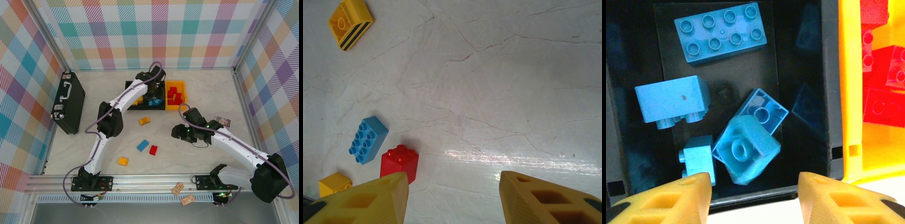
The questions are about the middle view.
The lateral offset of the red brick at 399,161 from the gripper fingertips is 59 millimeters to the left.
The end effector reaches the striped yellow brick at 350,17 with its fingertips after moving 116 millimeters to the left, 78 millimeters up and 165 millimeters forward.
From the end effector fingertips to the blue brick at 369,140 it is 182 millimeters.
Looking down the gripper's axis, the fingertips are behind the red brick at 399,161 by 93 millimeters.
